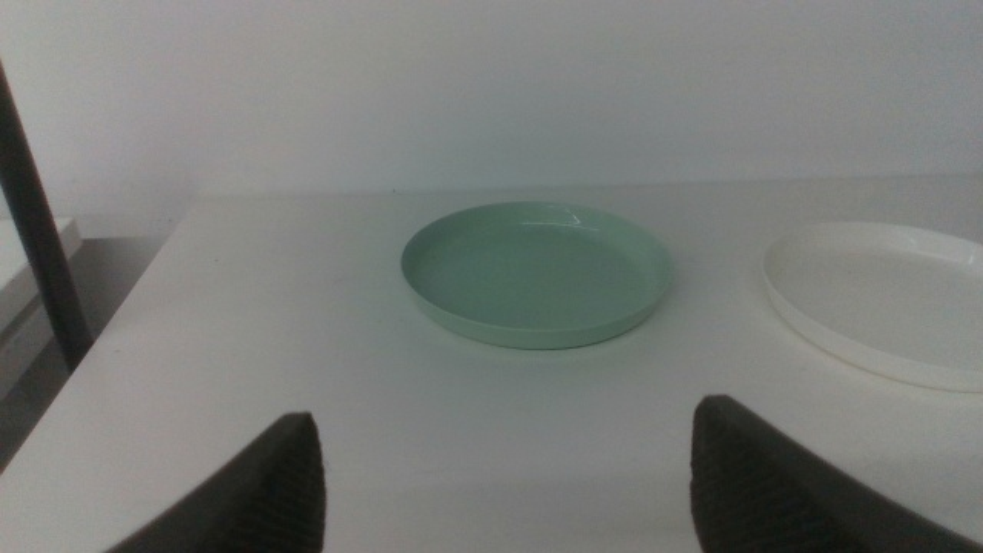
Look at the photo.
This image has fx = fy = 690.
[request] How much more must the gripper move forward for its fingers to be level with the dark post? Answer in a sentence.
[reply] To be level with the dark post, the gripper must still advance 0.288 m.
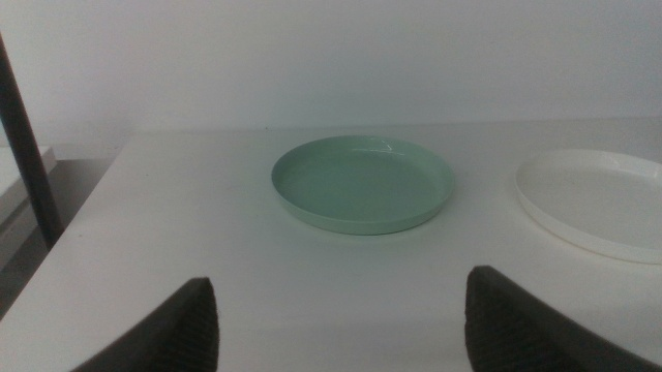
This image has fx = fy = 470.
[request] How much more must the gripper move forward for its fingers to be level with the dark post? Answer in a sentence.
[reply] To be level with the dark post, the gripper must still advance 0.292 m.
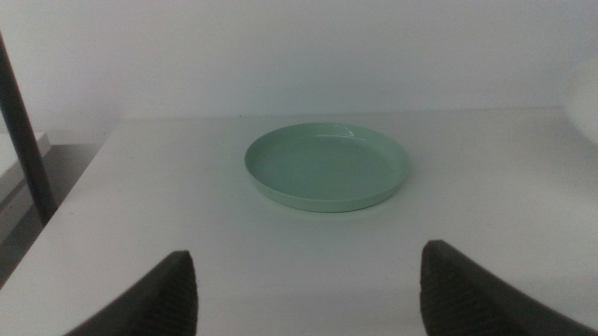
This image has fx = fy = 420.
[request] How much more must the gripper move forward for its fingers to be level with the dark post? Answer in a sentence.
[reply] To be level with the dark post, the gripper must still advance 0.289 m.
